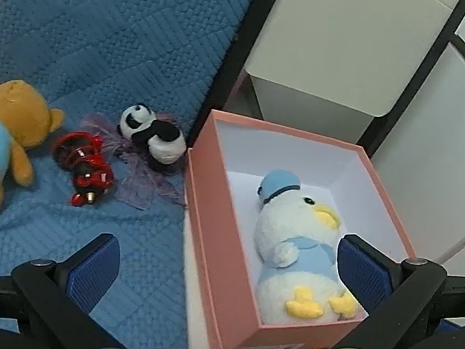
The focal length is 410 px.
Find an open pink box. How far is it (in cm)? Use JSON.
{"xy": [203, 229], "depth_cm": 54.4}
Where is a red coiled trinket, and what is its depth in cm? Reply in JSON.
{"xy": [84, 160], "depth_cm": 52.1}
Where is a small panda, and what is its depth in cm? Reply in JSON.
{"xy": [151, 138], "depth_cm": 57.3}
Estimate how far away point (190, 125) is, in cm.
64.1
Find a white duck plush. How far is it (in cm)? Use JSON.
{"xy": [296, 234], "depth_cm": 52.8}
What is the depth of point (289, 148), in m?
0.708
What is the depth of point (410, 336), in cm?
6.9
